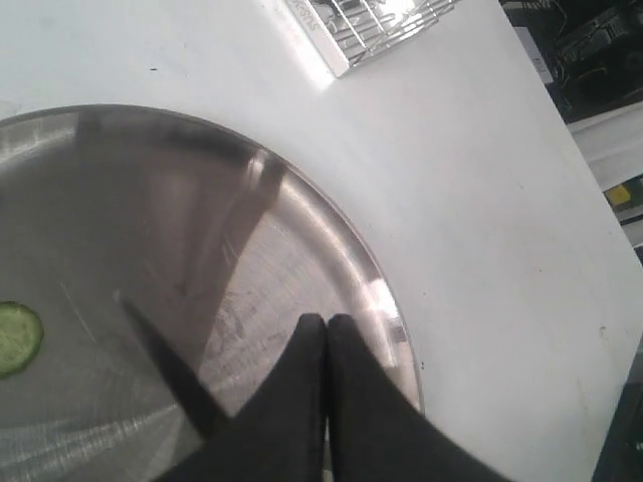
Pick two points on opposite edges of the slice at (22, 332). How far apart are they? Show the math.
Actual size ≈ 2.3 cm
Opposite edges: (22, 304), (22, 370)
Size in pixels = 370 - 304 = 66 px
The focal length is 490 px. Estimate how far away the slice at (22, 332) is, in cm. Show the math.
Distance from the camera = focal length * actual size / size in pixels = 490 * 2.3 / 66 = 17.1 cm
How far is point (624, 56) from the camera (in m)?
2.984
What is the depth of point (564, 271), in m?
0.480
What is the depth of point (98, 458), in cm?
17.9
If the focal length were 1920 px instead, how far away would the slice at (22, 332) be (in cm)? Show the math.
Distance from the camera = focal length * actual size / size in pixels = 1920 * 2.3 / 66 = 66.9 cm
